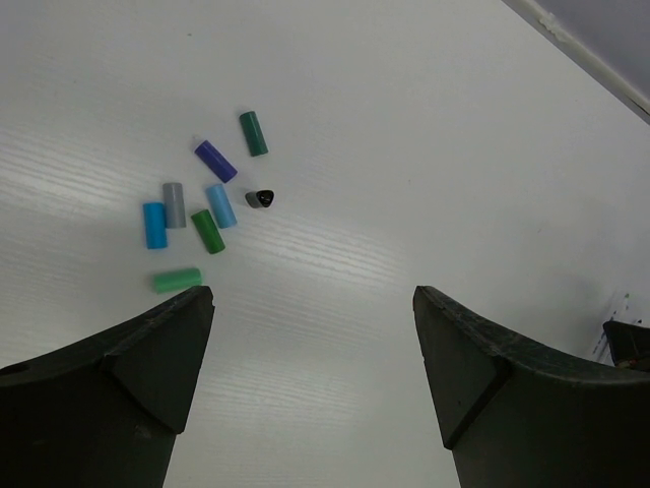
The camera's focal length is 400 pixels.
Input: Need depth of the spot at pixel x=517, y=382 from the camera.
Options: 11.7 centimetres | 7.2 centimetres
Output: 7.2 centimetres
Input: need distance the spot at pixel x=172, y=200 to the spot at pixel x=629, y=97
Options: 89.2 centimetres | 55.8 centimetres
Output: 55.8 centimetres
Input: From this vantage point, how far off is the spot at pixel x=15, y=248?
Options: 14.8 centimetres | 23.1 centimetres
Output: 23.1 centimetres
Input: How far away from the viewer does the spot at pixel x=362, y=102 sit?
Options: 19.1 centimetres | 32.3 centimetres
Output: 32.3 centimetres
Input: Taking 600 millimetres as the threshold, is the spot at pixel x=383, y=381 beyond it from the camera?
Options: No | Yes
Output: No
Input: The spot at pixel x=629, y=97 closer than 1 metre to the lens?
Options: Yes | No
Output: Yes
